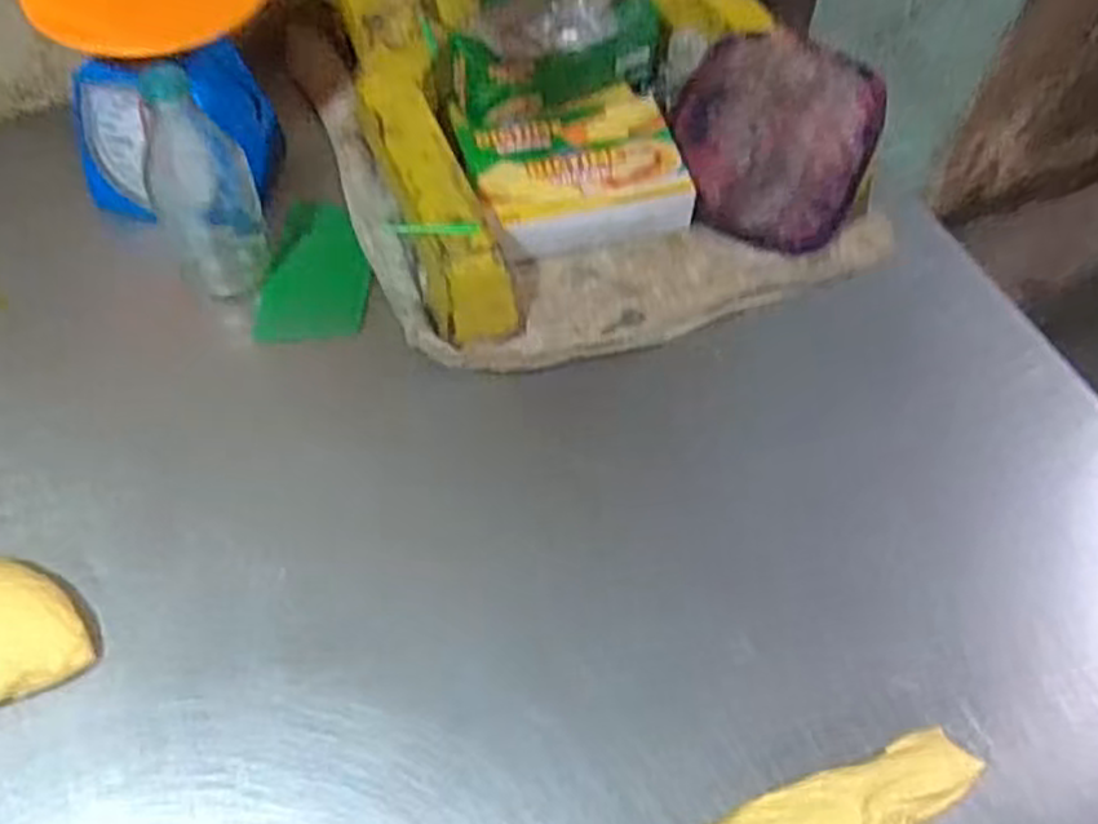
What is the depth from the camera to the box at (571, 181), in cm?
73.4
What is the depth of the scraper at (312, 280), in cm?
71.4
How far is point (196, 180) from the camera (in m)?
0.622
